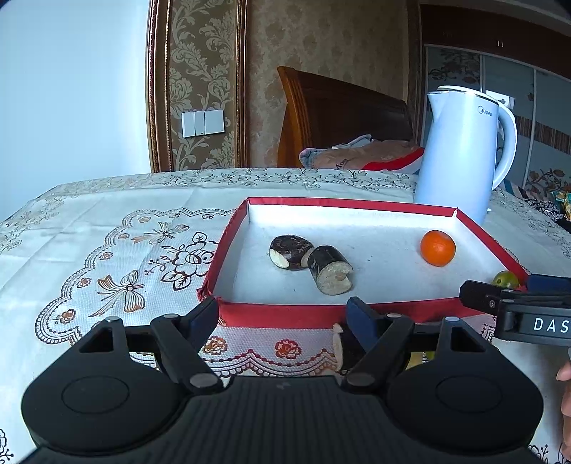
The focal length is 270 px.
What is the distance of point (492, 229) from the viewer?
0.374 metres

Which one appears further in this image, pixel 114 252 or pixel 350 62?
pixel 350 62

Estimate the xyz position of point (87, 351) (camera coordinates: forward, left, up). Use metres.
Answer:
(0.065, 0.065, -0.038)

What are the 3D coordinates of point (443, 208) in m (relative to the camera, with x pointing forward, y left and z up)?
(0.347, -0.240, 0.044)

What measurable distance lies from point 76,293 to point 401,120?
2596 millimetres

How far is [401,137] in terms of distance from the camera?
2.165 m

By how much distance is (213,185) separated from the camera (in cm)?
50.6

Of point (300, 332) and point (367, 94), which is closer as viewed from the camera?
point (300, 332)

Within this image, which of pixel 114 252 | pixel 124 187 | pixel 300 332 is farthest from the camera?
pixel 124 187

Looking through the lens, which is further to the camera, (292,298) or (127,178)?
(127,178)

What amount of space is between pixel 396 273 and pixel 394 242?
0.066m

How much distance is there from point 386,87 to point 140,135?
2071 millimetres

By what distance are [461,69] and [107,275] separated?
13.031 feet

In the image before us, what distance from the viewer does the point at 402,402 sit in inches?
1.90

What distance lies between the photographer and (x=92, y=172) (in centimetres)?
71.6

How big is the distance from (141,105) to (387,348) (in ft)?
3.033

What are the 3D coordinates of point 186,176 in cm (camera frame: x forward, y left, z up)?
(57.0, 21.8, 13.9)

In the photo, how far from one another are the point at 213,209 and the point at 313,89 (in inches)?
43.38

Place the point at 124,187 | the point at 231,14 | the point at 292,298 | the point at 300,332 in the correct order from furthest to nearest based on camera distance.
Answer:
1. the point at 231,14
2. the point at 124,187
3. the point at 292,298
4. the point at 300,332

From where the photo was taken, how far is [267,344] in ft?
0.607

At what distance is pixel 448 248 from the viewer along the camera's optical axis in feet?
0.836

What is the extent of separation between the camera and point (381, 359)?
0.068 metres

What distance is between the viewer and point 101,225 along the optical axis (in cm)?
34.6
